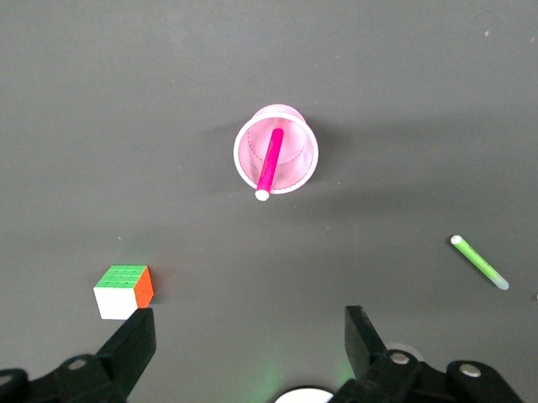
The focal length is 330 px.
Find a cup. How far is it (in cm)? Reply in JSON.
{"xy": [296, 164], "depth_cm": 41.5}
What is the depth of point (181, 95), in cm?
41.8
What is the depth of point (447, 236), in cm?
48.8
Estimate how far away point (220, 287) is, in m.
0.54
